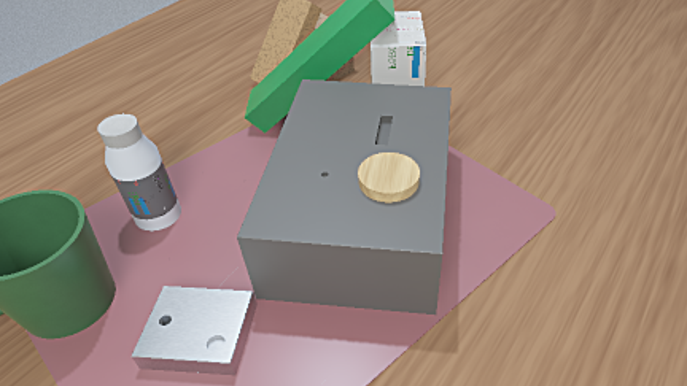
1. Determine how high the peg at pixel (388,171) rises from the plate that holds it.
0.4 in
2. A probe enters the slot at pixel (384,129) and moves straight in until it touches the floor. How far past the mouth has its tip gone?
0.3 in
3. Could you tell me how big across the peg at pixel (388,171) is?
1.9 in
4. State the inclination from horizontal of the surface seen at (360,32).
90°
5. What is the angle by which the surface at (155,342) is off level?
0°
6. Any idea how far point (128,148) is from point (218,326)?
6.5 in
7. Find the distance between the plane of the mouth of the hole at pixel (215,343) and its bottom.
0.2 in
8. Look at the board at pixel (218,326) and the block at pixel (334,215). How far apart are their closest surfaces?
0.2 in
